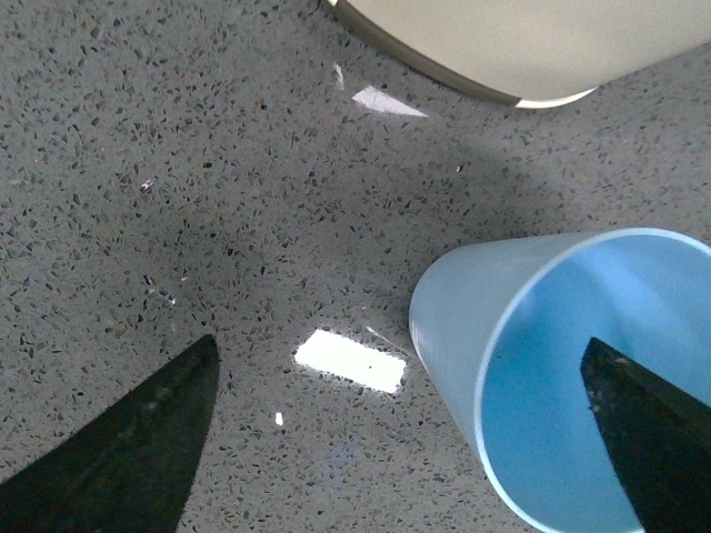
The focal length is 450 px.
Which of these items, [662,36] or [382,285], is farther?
[382,285]

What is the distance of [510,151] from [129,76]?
0.471 feet

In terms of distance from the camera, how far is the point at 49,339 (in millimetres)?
152

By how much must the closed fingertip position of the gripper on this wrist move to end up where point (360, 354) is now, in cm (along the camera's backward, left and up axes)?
(-7.4, 0.8, -1.4)

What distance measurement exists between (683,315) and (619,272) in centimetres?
2.0

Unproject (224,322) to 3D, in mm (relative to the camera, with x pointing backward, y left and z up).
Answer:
(-163, 48, -18)

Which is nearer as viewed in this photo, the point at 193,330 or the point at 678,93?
the point at 193,330

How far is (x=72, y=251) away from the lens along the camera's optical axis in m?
0.15

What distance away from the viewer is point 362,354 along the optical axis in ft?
0.58

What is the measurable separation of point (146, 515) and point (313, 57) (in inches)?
5.84

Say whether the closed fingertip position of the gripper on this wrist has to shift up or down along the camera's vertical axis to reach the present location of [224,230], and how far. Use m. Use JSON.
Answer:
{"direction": "up", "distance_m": 0.034}

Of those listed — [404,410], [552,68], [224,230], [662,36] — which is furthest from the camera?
[404,410]

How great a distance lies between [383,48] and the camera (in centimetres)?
15.0

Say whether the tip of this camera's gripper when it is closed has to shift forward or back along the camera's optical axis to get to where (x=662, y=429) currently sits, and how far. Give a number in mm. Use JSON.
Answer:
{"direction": "back", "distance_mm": 25}

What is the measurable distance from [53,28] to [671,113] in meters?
0.24

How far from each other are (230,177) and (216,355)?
80mm

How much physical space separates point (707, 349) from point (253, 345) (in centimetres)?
14.2

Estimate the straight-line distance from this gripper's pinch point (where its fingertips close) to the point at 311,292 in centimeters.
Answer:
7.3

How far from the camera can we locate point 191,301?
160 millimetres

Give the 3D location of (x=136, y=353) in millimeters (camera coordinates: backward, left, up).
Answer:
(-158, 78, -29)

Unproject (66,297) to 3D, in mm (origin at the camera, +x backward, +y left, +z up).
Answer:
(-151, 99, -8)

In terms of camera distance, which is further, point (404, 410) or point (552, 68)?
point (404, 410)

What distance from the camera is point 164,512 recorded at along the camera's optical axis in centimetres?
8.0

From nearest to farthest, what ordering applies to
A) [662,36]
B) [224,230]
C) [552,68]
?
[662,36] < [552,68] < [224,230]

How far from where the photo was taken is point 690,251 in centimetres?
10.3

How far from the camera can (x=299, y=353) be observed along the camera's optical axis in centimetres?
17.0

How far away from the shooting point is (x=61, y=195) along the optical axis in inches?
5.81
